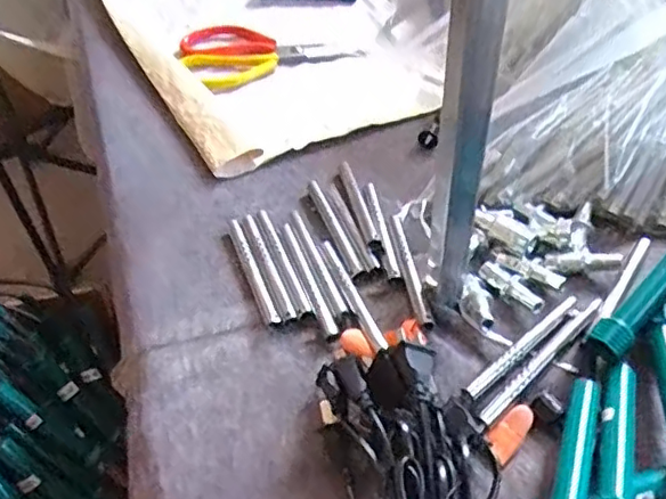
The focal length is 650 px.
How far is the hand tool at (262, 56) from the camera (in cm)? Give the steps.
Edge pixels: (208, 89), (364, 50)
Actual size across the line of sight ~ 16.5 cm
Size in the image = sqrt((364 - 208)**2 + (89 - 50)**2) = 161 px
Distance from the camera = focal length * actual size / size in the image = 650 * 16.5 / 161 = 66.6 cm
